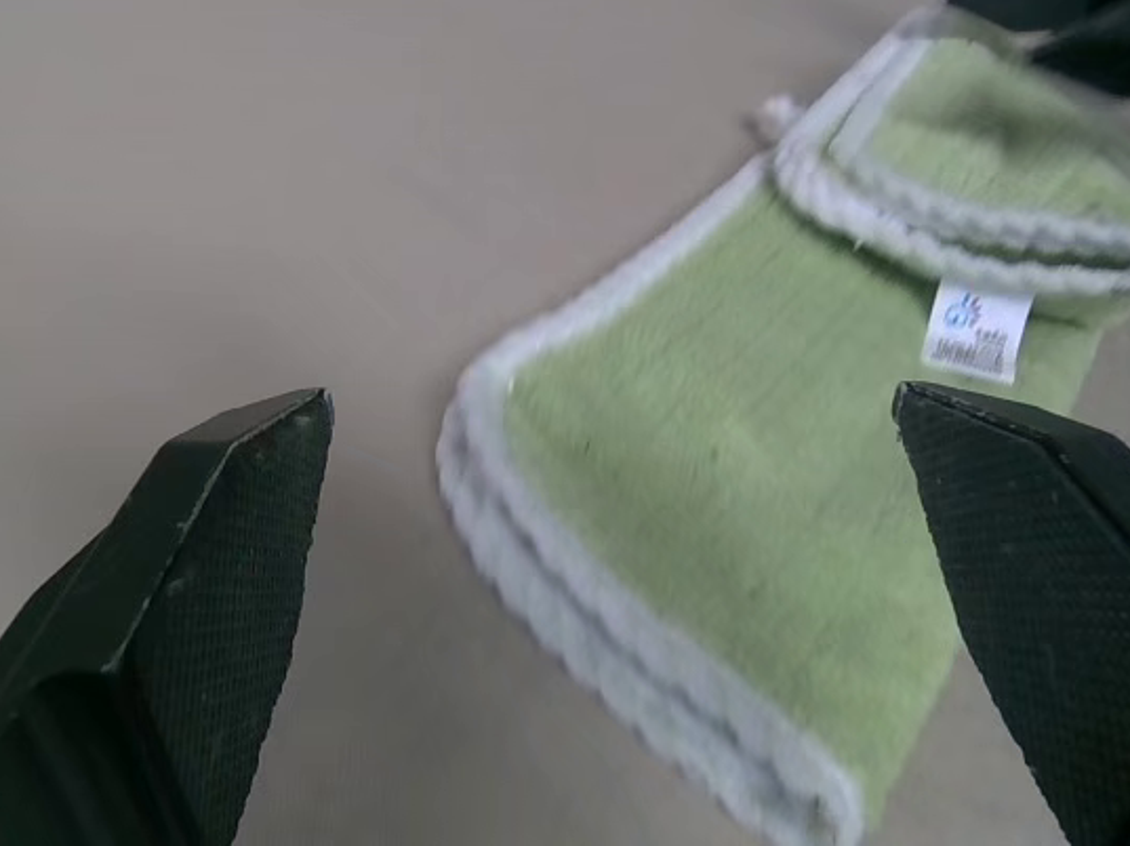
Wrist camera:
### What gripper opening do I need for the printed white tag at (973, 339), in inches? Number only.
0.9

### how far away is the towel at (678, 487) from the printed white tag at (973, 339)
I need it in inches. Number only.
4.0

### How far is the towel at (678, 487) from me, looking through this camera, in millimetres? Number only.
181

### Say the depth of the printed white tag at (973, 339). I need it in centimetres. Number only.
22.3

